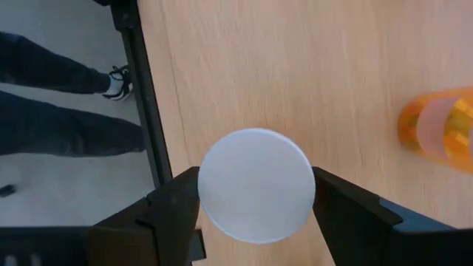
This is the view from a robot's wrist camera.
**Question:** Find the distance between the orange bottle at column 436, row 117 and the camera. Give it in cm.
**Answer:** 10.5 centimetres.

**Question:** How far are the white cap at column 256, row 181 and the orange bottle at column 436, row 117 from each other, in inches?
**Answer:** 3.4 inches.

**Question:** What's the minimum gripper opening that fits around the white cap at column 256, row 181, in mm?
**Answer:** 44 millimetres.

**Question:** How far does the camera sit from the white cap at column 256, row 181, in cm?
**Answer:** 9.0 centimetres.

